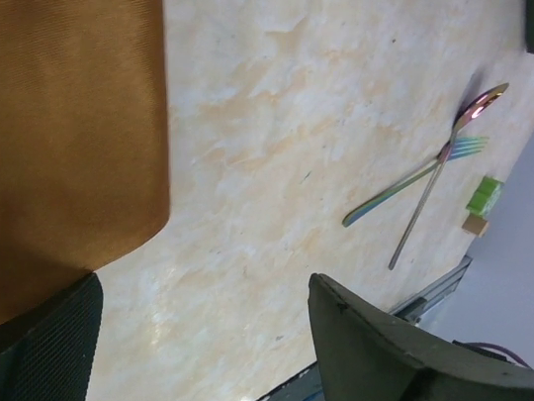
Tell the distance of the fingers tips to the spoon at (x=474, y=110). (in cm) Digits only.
36.2

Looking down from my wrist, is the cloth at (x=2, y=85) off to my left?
Yes

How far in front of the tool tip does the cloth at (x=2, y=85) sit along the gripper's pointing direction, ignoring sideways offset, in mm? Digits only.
15

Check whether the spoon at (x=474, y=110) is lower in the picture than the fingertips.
No

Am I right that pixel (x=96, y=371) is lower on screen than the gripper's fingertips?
Yes

